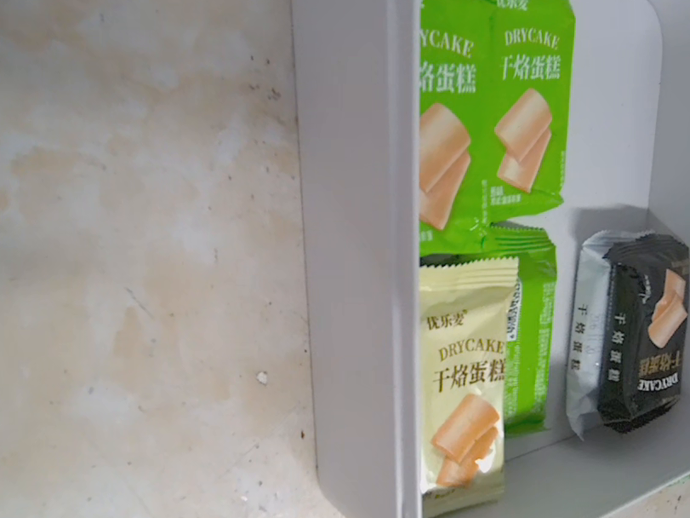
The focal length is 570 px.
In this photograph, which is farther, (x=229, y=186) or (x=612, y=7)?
(x=612, y=7)

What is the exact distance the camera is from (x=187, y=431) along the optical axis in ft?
0.57

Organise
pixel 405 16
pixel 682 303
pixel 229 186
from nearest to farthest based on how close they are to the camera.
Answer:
pixel 405 16 < pixel 229 186 < pixel 682 303

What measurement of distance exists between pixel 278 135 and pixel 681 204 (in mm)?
178

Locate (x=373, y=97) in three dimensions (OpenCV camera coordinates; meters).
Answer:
(0.007, -0.035, 0.142)

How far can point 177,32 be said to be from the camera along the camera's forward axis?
6.41 inches

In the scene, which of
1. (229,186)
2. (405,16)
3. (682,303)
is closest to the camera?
(405,16)

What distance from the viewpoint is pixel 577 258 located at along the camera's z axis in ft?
0.83

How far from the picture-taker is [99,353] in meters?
0.16

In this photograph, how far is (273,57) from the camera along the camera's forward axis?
0.581ft

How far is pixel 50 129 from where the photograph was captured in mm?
149

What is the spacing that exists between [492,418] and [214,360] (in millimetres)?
95

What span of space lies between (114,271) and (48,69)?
48 millimetres

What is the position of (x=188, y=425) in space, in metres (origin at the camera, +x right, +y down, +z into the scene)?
(-0.048, 0.049, 0.173)

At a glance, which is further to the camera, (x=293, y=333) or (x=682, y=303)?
(x=682, y=303)

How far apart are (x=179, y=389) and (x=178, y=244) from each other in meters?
0.04

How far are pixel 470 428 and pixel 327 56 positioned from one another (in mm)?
117

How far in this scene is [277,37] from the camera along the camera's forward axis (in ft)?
0.58

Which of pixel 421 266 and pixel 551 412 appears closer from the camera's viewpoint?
pixel 421 266

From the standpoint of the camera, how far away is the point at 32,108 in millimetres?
147

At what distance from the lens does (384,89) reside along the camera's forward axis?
0.455 feet

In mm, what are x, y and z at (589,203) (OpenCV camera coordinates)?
(106, -21, 251)

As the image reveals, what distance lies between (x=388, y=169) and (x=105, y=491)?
0.12 meters
